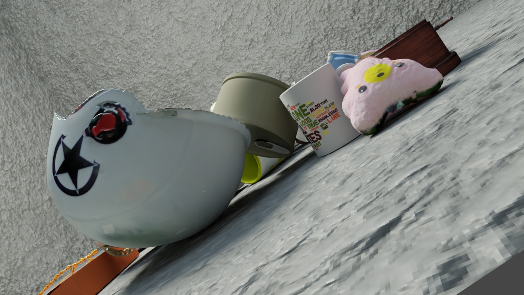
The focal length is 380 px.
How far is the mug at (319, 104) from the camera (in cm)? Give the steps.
Opposite edges: (303, 78), (346, 143)
Physical size ≈ 9.7 cm
Size in pixels = √((346 - 303)² + (143 - 78)²) = 78 px
Distance = focal length · physical size / size in pixels = 380 · 9.7 / 78 = 47.3 cm
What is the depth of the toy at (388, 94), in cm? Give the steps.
Opposite edges: (352, 125), (436, 69)
Physical size ≈ 10.8 cm
Size in pixels = √((436 - 352)² + (125 - 69)²) = 101 px
Distance = focal length · physical size / size in pixels = 380 · 10.8 / 101 = 40.6 cm
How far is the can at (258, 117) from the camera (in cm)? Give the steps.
Opposite edges: (212, 112), (288, 112)
Physical size ≈ 10.9 cm
Size in pixels = 288 - 212 = 76 px
Distance = focal length · physical size / size in pixels = 380 · 10.9 / 76 = 54.5 cm
